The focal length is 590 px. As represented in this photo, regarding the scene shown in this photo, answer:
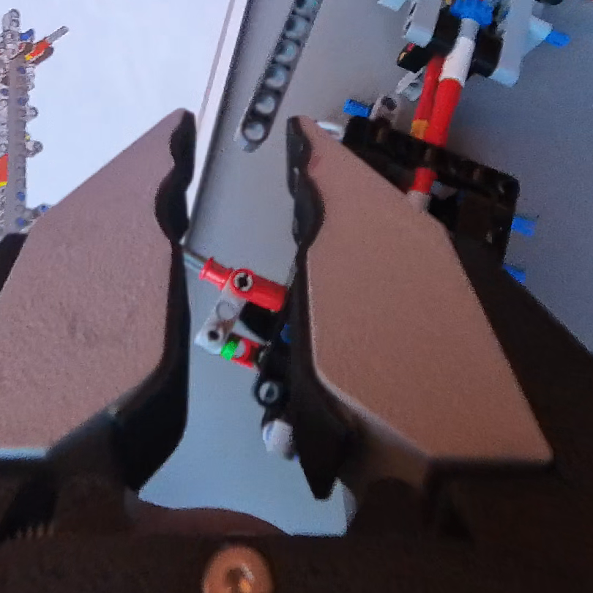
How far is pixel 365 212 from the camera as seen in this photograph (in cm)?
9.9

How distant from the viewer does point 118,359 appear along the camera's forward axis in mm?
76

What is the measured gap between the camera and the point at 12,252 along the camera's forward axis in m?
0.09

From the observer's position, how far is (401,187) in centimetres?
18.3

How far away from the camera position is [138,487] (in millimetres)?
80

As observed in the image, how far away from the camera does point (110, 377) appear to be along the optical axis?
0.07 metres

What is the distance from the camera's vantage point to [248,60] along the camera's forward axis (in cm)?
23.4

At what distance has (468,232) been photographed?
17.8cm
